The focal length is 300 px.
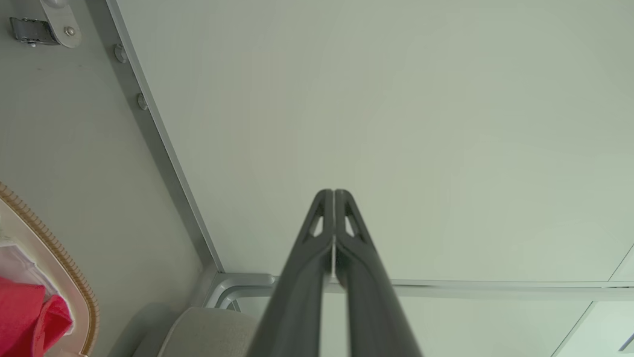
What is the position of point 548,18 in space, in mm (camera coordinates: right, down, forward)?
(345, -239, 418)

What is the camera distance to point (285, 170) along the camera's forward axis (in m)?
0.65

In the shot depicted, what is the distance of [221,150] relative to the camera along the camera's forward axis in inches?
25.10

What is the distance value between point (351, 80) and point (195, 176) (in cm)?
41.7

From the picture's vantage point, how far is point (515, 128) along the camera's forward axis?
0.52 meters

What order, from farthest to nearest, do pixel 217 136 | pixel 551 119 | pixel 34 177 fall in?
1. pixel 217 136
2. pixel 551 119
3. pixel 34 177

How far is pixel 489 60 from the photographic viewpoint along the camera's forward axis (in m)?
0.47

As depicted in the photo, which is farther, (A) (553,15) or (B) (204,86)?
(B) (204,86)

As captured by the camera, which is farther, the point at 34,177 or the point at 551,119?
the point at 551,119

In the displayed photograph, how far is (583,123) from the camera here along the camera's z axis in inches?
19.29

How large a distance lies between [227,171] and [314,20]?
366 mm

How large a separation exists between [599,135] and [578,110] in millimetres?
70

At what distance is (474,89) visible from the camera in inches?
19.42

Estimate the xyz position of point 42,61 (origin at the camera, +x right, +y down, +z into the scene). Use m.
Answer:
(-0.400, -0.171, 0.419)

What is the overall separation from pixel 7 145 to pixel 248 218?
459 millimetres

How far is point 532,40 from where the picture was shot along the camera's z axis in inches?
17.24

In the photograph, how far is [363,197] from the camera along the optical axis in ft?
2.18

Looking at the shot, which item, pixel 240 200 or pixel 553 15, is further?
pixel 240 200

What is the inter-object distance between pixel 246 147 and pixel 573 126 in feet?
2.02

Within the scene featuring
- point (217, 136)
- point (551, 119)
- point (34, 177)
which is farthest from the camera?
point (217, 136)

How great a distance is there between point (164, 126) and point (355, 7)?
1.449ft

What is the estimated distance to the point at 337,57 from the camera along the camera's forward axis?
50.3cm

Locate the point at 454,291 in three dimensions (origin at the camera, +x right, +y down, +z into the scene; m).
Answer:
(0.381, 0.312, 0.792)
